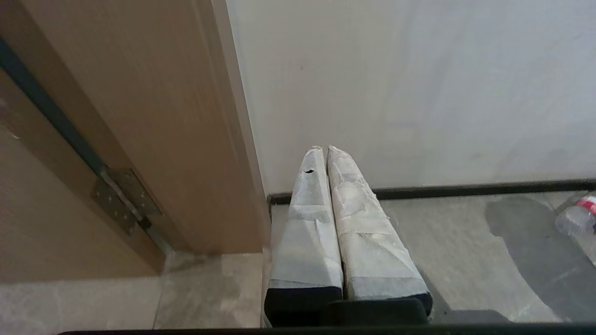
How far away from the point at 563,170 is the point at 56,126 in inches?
46.17

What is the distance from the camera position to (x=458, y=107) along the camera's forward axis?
64.7 cm

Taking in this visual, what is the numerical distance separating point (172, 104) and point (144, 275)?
1.679 feet

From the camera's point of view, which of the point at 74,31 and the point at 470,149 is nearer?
the point at 74,31

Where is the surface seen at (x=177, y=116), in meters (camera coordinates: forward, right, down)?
(0.438, -0.177, -0.081)

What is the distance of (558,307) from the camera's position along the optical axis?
2.240 ft

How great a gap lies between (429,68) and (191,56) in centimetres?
43.4

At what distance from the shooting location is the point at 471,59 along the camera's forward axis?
0.558m

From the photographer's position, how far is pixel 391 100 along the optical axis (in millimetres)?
628

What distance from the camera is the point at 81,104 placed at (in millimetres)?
435

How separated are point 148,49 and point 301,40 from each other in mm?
257

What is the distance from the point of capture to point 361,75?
578mm

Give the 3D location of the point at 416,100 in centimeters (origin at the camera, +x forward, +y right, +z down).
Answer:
(63.0, 24.7, -14.9)

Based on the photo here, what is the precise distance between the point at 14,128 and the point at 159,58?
0.219 metres

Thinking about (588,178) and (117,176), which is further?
(588,178)

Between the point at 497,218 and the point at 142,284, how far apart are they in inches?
37.75

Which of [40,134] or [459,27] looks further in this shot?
[459,27]

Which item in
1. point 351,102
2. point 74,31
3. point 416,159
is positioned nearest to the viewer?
point 74,31

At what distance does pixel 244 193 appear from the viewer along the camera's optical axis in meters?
0.588

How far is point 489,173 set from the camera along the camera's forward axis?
831mm

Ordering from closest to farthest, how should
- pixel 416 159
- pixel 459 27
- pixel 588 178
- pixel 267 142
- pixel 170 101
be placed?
pixel 170 101
pixel 459 27
pixel 267 142
pixel 416 159
pixel 588 178

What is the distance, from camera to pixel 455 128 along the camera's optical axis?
69.2cm

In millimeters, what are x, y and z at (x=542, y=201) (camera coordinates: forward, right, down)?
(866, 709, 87)
